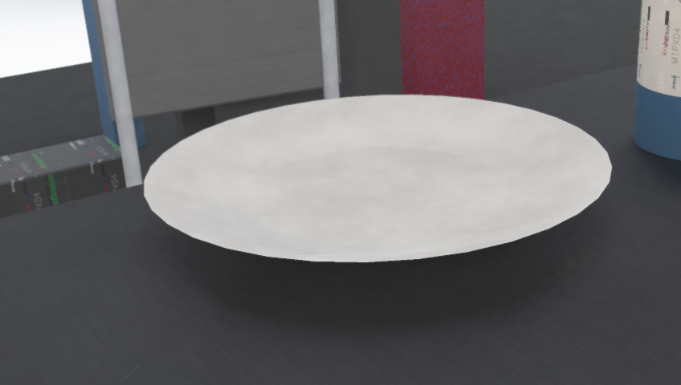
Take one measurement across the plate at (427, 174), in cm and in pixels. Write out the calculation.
Actual span ≈ 25.6 cm
Edges: (143, 192), (610, 164)
Span in pixels = √((610 - 143)² + (192 - 164)²) = 468 px
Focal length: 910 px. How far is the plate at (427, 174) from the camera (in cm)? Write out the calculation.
Distance from the camera = focal length · actual span / span in pixels = 910 · 25.6 / 468 = 49.8 cm
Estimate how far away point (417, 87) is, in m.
3.307
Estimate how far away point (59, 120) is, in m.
3.636
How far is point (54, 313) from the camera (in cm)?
42.7
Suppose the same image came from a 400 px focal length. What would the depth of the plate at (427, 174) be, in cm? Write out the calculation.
Distance from the camera = focal length · actual span / span in pixels = 400 · 25.6 / 468 = 21.9 cm
